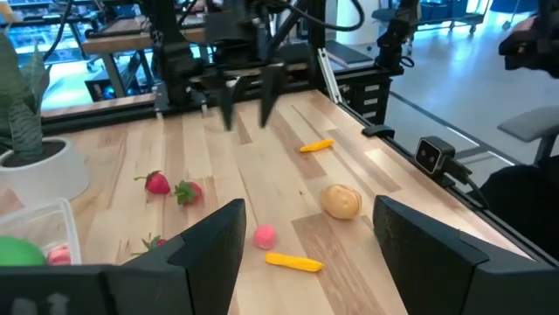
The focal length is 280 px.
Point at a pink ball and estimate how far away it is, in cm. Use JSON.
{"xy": [265, 233], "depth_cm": 33.9}
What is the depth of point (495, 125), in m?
2.304
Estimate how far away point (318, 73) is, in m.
0.762
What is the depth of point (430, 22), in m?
4.839
